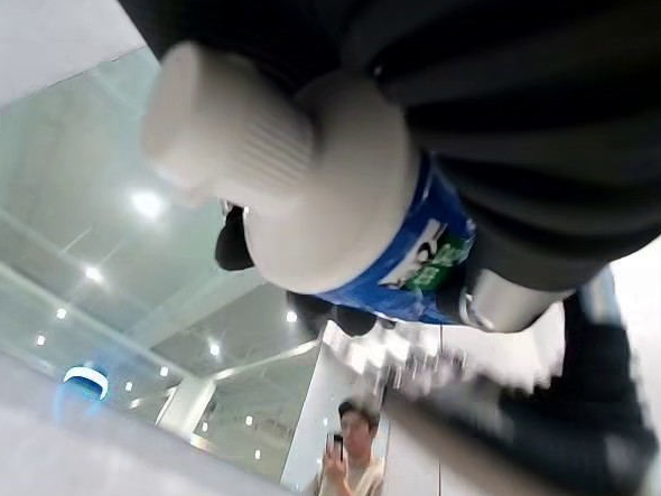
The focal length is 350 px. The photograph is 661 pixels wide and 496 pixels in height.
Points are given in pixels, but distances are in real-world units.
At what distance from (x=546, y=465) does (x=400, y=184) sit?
123 millimetres

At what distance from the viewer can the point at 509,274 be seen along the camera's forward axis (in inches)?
3.18

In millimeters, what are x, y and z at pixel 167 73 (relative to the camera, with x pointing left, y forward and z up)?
(30, 68, 33)

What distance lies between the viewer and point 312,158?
0.080 meters

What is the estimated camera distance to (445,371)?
17.7 cm

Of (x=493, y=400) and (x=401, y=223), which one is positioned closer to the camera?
(x=401, y=223)

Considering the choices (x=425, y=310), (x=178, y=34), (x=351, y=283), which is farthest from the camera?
(x=425, y=310)

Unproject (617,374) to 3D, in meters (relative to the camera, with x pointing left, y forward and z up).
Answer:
(-0.114, 0.134, -0.050)

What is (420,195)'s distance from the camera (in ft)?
0.266

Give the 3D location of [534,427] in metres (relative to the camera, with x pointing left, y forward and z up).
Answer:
(-0.083, 0.137, -0.072)

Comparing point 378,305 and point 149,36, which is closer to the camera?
point 149,36

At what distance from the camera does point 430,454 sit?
14.7 cm

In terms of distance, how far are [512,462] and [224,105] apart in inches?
5.97

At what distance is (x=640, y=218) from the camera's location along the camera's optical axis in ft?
0.171

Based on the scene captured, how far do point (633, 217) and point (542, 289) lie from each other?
32 mm

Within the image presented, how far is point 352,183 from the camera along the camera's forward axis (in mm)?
77

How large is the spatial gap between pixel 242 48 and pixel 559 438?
0.543 ft

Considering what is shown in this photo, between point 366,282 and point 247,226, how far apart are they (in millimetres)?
40

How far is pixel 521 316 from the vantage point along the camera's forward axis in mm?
102

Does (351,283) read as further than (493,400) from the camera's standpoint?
No

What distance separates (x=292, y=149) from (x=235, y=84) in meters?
0.017

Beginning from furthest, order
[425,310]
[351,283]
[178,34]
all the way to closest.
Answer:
[425,310] → [351,283] → [178,34]

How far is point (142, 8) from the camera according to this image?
0.242 ft
